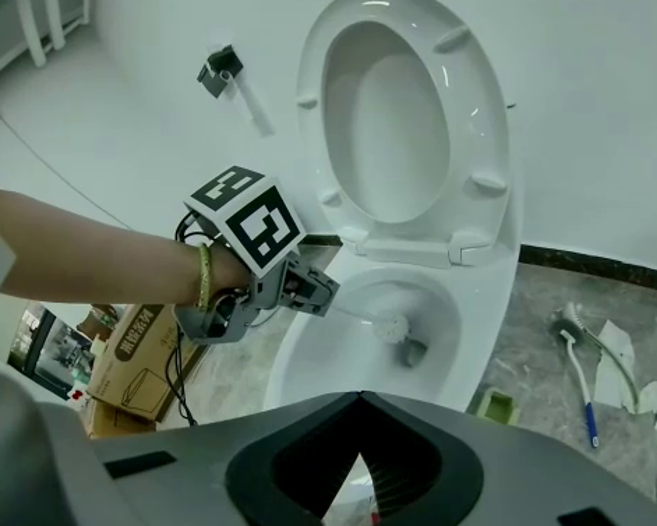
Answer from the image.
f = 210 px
distance from camera to the point at (452, 194) (millimetres) ... 266
the point at (258, 371) camera depth (millimetres) ... 915
distance camera to the point at (511, 233) (millimetres) ... 264
the point at (455, 316) camera distance (millimetres) ... 276
the point at (501, 293) range from camera (millimetres) ... 249
depth of the point at (533, 183) (millimetres) ... 429
the point at (233, 151) observed depth (millimetres) ... 1114
